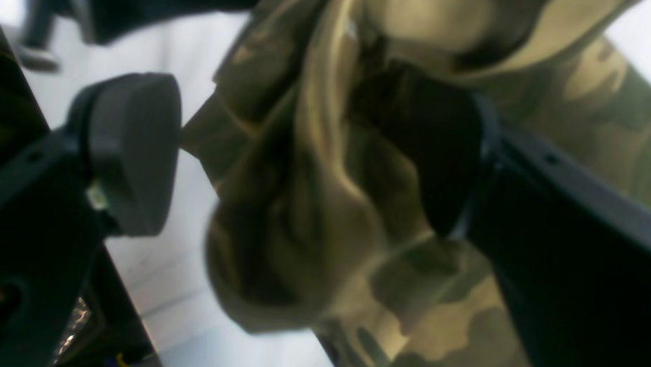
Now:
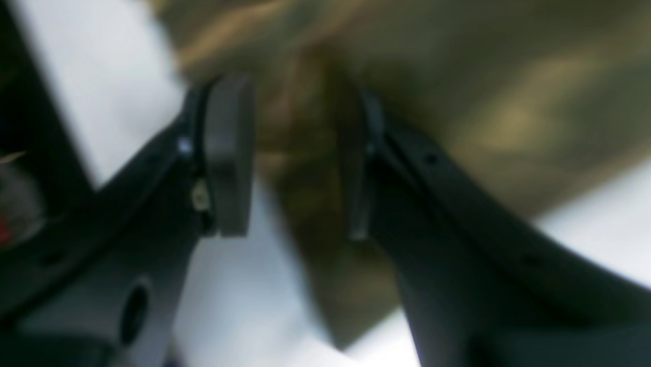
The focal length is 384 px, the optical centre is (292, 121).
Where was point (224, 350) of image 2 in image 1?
out of view
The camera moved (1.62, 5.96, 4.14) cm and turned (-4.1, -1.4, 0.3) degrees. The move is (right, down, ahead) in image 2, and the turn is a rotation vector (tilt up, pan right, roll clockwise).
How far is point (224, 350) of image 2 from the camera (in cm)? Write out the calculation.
In image 1: out of view, so can't triangulate
Depth ≈ 18.3 cm
